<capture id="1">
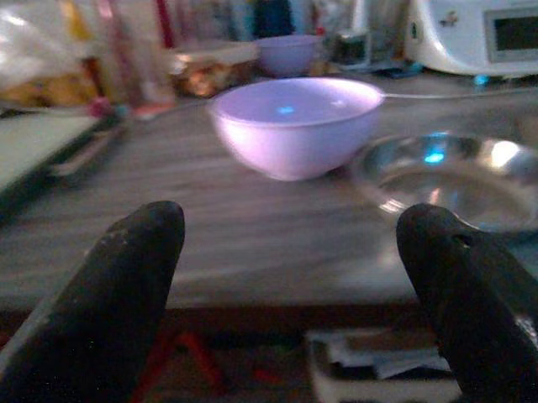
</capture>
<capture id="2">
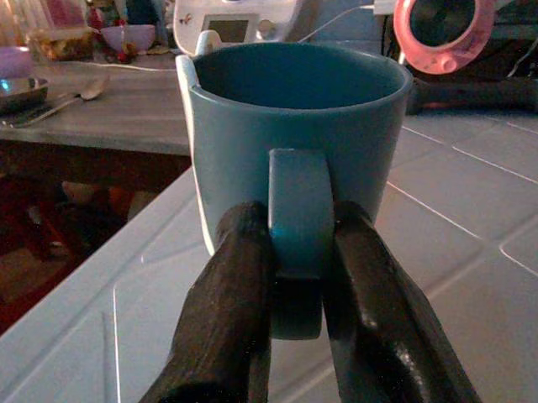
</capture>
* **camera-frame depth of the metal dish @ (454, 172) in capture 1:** 0.25 meters
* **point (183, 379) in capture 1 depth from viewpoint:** 0.84 meters
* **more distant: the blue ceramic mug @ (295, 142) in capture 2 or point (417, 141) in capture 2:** point (417, 141) in capture 2
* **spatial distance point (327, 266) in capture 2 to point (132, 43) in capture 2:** 0.97 meters
